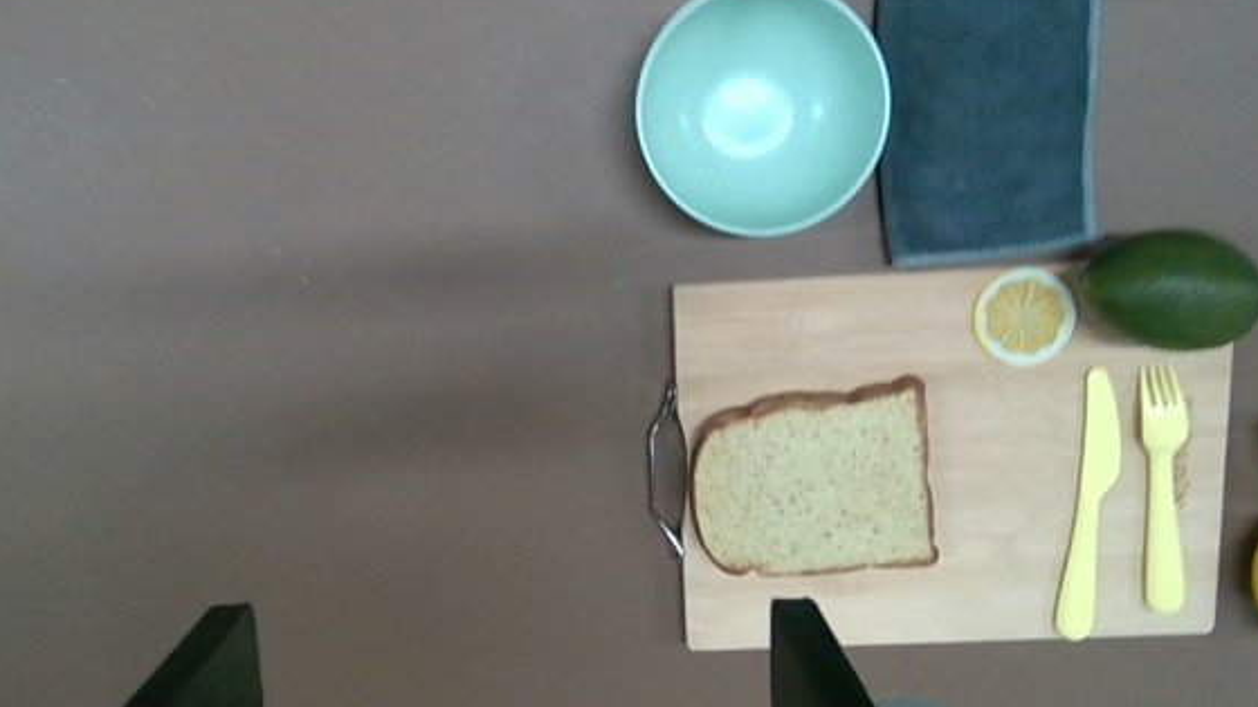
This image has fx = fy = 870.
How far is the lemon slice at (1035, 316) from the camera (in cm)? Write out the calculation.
Actual size ≈ 5.9 cm
Opposite edges: (973, 316), (1074, 316)
Apparent size = 1074 − 973 = 101 px
Depth = focal length × actual size ÷ apparent size = 870 × 5.9 ÷ 101 = 50.8 cm
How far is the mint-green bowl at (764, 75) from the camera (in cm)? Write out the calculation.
Actual size ≈ 13.3 cm
Opposite edges: (636, 106), (888, 106)
Apparent size = 888 − 636 = 252 px
Depth = focal length × actual size ÷ apparent size = 870 × 13.3 ÷ 252 = 45.9 cm
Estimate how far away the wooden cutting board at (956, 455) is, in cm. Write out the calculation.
Actual size ≈ 23.7 cm
Opposite edges: (950, 271), (964, 641)
Apparent size = √((964 − 950)² + (641 − 271)²) = 370 px
Depth = focal length × actual size ÷ apparent size = 870 × 23.7 ÷ 370 = 55.7 cm
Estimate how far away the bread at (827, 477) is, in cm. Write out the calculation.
Actual size ≈ 14.2 cm
Opposite edges: (690, 488), (927, 470)
Apparent size = √((927 − 690)² + (488 − 470)²) = 238 px
Depth = focal length × actual size ÷ apparent size = 870 × 14.2 ÷ 238 = 51.9 cm
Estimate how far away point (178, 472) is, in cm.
55.8
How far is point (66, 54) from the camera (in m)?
0.518
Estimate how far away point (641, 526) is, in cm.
55.2
